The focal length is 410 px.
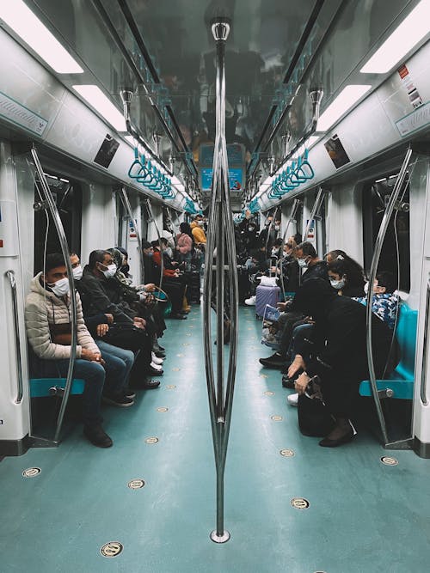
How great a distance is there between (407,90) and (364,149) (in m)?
1.20

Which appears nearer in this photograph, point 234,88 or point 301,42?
point 301,42

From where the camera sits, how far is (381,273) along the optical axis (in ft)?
12.9

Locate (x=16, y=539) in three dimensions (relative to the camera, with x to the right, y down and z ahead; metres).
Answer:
(-1.02, 1.30, 2.10)

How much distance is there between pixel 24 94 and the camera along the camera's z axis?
8.59 ft

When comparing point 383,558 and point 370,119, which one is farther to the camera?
point 370,119

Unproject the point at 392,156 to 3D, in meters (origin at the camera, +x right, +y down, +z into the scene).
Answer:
(1.70, -1.24, 3.91)

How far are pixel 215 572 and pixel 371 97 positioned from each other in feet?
11.2

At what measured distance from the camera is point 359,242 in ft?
17.7

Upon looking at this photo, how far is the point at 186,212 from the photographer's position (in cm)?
1237

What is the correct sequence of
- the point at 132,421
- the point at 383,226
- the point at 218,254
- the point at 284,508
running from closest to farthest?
the point at 218,254
the point at 284,508
the point at 383,226
the point at 132,421

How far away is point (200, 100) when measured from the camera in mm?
3652

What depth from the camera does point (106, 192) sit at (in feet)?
19.1

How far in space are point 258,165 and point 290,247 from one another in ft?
5.36

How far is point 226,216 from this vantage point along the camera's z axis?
6.31ft

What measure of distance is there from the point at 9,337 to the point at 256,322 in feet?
16.8

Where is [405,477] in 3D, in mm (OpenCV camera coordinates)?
(1250, 1253, 2680)

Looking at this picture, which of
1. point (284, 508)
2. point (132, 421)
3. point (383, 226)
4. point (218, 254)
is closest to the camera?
point (218, 254)

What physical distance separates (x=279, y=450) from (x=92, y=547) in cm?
149

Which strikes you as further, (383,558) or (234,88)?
(234,88)

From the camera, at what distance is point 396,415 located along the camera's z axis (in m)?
3.62

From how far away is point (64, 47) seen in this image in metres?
2.46

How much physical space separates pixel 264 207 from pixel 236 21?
31.7 feet
